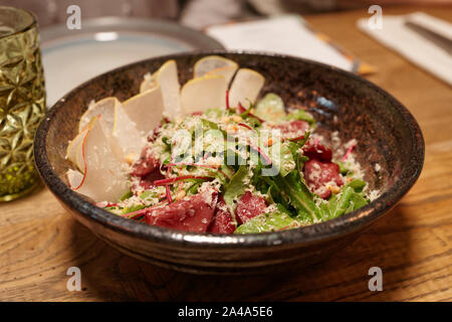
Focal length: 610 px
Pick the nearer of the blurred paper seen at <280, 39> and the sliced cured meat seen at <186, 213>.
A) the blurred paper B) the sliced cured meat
B
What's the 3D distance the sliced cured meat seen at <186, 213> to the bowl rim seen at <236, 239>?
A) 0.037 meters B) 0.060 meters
B
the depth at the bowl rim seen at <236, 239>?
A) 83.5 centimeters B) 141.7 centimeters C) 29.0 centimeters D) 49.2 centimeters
C
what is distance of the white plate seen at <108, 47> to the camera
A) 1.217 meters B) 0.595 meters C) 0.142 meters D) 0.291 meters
B
